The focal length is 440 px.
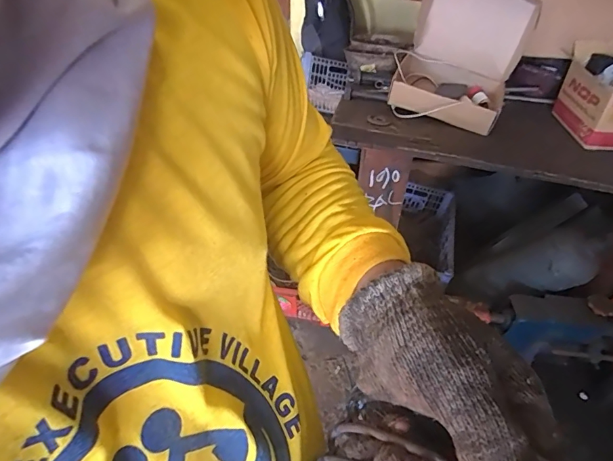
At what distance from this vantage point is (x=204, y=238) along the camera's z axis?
0.690 feet

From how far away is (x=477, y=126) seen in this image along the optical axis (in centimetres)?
105.6

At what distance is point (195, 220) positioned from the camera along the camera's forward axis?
20.4cm

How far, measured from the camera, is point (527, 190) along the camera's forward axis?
153.7 centimetres

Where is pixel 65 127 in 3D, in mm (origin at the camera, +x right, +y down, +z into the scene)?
(-75, -32, 142)

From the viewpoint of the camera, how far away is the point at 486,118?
1.022 m

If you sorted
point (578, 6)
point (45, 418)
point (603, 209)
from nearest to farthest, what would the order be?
1. point (45, 418)
2. point (603, 209)
3. point (578, 6)

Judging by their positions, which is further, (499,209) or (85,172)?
(499,209)

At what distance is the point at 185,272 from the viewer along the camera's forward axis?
0.207 m

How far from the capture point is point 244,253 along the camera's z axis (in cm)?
23.5

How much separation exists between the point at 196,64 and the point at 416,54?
111.7cm

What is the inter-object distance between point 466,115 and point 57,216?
1.076 m

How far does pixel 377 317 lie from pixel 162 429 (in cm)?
12.3

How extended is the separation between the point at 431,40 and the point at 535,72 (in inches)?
13.48

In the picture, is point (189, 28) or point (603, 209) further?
point (603, 209)

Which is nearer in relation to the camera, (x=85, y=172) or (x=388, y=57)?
(x=85, y=172)

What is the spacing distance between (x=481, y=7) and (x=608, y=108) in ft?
1.337

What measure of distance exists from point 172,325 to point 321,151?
0.682ft

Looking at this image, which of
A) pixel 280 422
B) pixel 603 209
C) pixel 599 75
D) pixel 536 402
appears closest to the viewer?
pixel 536 402

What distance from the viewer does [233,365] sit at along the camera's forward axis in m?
0.259

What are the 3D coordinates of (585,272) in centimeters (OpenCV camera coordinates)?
(67.4, 10.2, 101.3)

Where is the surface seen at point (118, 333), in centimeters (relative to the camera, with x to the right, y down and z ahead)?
(-8.3, 4.6, 19.9)

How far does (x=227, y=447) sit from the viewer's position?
24.3 cm
